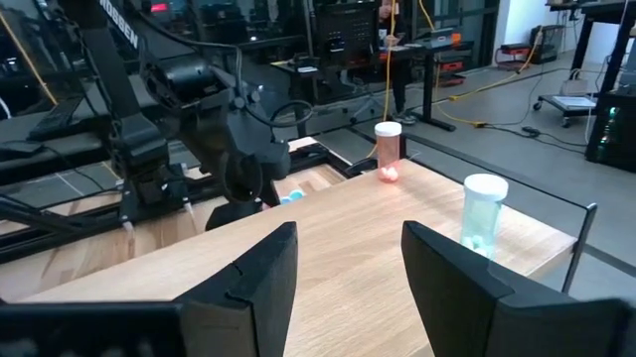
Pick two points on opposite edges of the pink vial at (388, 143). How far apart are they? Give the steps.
Physical size ~ 6.4 cm
Opposite edges: (388, 122), (388, 181)
Size in the image = 181 - 122 = 59 px
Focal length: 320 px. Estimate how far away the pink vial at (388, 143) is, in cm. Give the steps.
Distance from the camera = focal length * physical size / size in the image = 320 * 6.4 / 59 = 34.7 cm
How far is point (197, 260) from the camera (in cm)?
26.8
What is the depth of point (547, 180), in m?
2.080
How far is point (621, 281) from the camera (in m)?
1.367
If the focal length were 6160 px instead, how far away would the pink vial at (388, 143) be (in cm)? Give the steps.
Distance from the camera = focal length * physical size / size in the image = 6160 * 6.4 / 59 = 668.2 cm
